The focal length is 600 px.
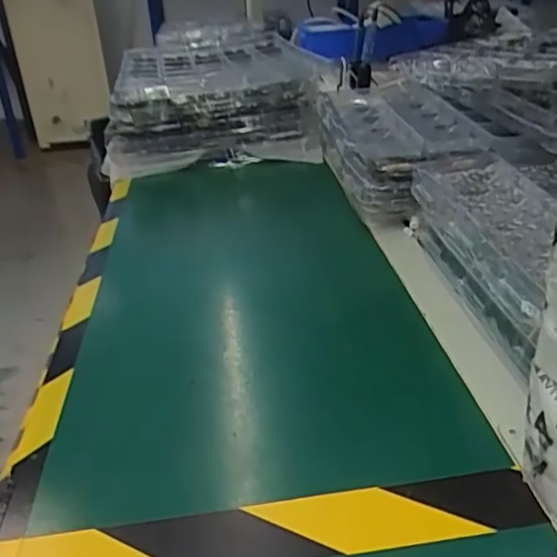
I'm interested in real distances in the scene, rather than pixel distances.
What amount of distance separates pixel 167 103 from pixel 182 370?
1.807 ft

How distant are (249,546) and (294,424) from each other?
82.4cm

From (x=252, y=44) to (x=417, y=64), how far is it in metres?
0.43

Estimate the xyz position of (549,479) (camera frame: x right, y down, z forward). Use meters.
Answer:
(0.139, 0.103, 0.307)

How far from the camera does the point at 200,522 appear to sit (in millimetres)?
322

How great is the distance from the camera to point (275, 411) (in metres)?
1.13

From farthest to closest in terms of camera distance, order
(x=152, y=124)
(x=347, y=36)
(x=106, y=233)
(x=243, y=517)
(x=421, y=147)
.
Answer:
(x=347, y=36), (x=152, y=124), (x=106, y=233), (x=421, y=147), (x=243, y=517)

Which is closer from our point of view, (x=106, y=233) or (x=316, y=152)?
(x=106, y=233)

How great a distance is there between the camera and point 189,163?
86.6 centimetres

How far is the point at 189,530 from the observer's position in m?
0.32

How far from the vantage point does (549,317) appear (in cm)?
28.8

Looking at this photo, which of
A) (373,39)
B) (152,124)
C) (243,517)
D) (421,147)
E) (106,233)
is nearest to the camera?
(243,517)

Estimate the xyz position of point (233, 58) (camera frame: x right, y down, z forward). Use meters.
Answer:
(-0.080, -0.398, 1.079)

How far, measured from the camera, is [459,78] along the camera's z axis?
671mm

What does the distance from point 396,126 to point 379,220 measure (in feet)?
0.47

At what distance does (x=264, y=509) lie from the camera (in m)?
0.33

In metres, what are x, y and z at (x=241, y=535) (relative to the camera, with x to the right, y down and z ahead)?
(-0.020, 0.136, 0.316)

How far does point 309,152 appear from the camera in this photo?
85.3 centimetres

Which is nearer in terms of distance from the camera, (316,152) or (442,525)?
(442,525)

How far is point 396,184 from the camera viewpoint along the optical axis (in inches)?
23.85

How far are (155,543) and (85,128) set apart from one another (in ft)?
8.88

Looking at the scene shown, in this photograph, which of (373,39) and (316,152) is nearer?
(316,152)

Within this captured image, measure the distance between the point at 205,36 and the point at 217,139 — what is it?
440 millimetres
